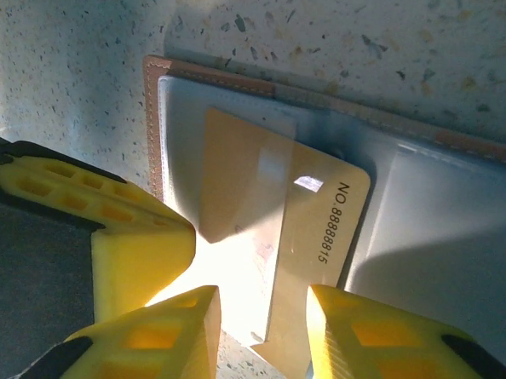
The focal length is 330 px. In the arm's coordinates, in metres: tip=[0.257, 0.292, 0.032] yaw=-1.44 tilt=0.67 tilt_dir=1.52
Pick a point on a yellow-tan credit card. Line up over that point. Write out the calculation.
Yellow-tan credit card: pixel (325, 217)
Spot straight below the gripper: (297, 271)
Offset right in the image ≈ 0.009 m
Offset up in the image ≈ 0.021 m
Image right, in the arm's axes = (cos(yaw), sin(yaw)) = (cos(-1.44), sin(-1.44)) = (0.130, -0.991)
Image up, in the arm's axes = (-sin(yaw), cos(yaw)) = (0.991, 0.130)
Move = offset right × image right + offset up × image up = 0.009 × (0.130, -0.991) + 0.021 × (0.991, 0.130) = (0.022, -0.006) m
Target = tip + move = (0.257, 0.292) + (0.022, -0.006) = (0.279, 0.286) m
Length of the move = √(0.022² + (-0.006)²) = 0.023 m
Lined up to begin with (within 0.02 m)? 0.023 ≥ 0.02, so no
